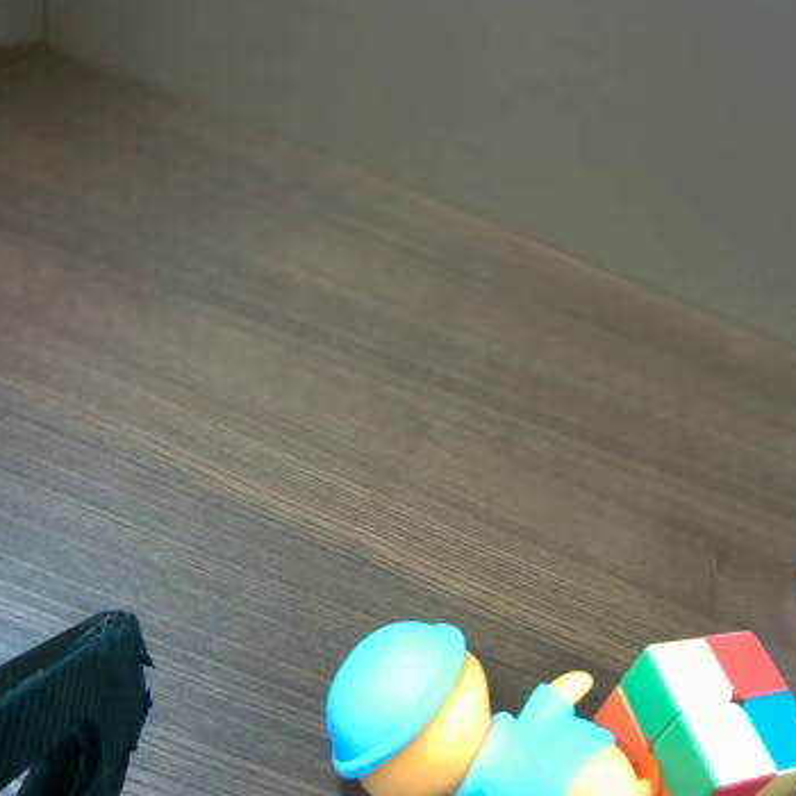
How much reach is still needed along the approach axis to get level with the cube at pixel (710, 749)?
8.7 centimeters
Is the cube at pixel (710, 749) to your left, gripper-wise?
no
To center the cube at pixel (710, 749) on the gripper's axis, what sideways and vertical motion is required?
right: 6.7 centimeters, down: 13.2 centimeters
